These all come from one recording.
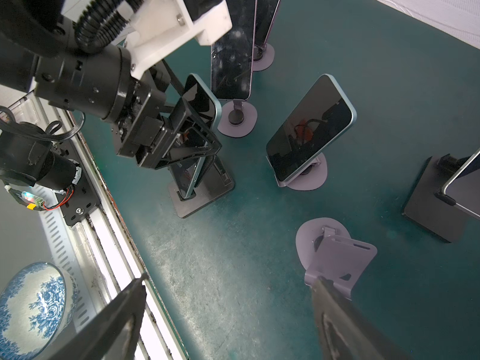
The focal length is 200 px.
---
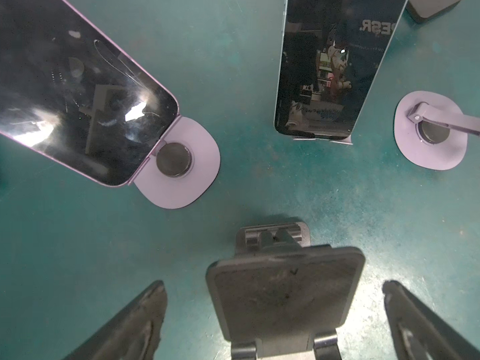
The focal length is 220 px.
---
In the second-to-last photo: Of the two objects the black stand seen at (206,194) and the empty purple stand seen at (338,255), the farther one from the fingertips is the black stand.
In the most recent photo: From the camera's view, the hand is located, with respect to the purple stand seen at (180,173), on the right.
